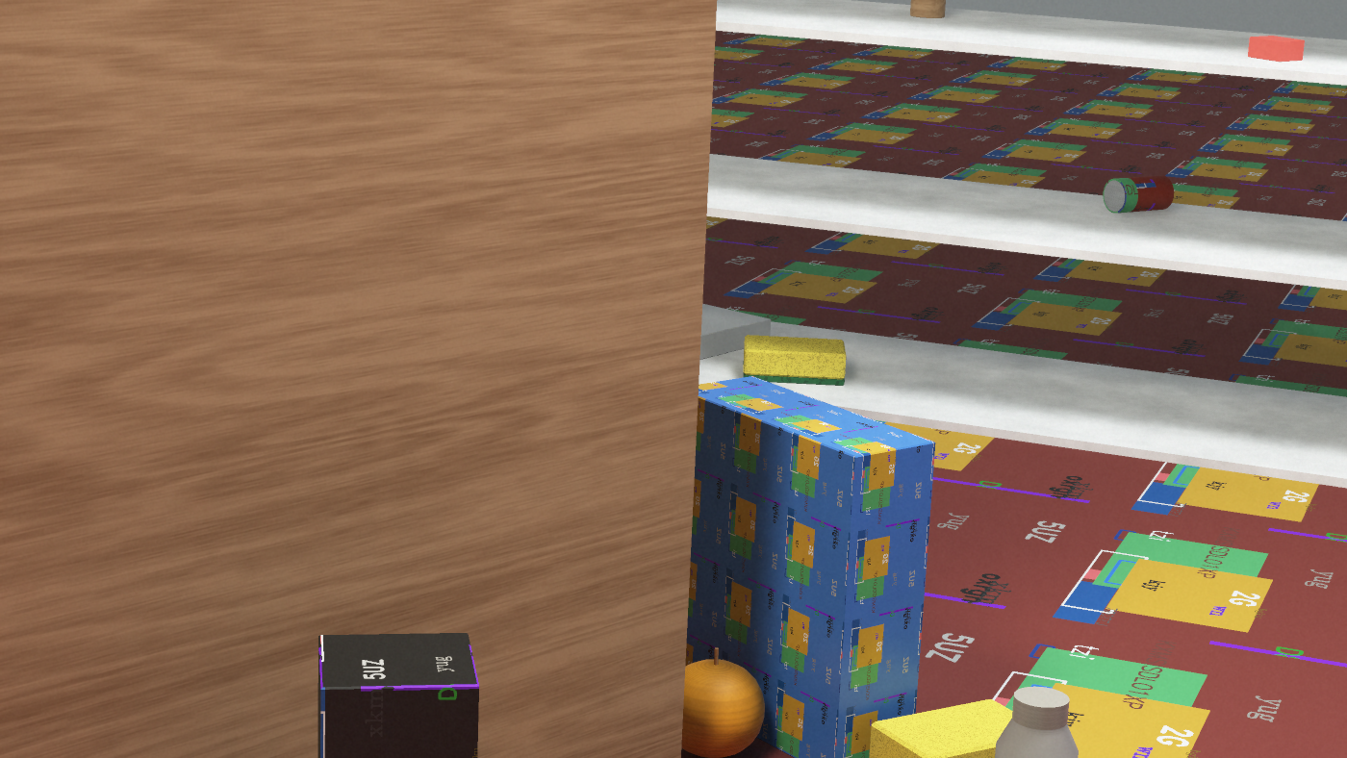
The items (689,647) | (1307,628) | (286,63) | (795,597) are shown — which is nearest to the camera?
(286,63)

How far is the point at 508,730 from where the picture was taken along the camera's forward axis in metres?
1.272

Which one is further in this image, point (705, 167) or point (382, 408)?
point (705, 167)

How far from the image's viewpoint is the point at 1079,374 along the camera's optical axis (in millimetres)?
2364

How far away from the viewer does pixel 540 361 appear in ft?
4.041

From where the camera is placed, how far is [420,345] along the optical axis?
1.170 meters

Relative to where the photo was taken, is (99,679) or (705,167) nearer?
(99,679)

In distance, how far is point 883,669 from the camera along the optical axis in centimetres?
141.8

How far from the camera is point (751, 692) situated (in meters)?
1.423

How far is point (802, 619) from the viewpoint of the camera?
142.0 cm

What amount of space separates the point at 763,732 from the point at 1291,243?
0.926 metres

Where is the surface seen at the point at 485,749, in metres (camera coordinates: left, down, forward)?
(0.099, 0.196, 1.262)

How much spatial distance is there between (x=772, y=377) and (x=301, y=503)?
117.8 cm

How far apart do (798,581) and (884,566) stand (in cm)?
5.5

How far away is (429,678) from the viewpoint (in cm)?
103.2

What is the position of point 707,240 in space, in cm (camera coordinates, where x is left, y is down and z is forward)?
(-4.3, -17.2, 297.8)

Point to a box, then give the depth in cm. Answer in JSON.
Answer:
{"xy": [809, 561], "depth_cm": 140.9}

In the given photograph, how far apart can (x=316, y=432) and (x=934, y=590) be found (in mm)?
727
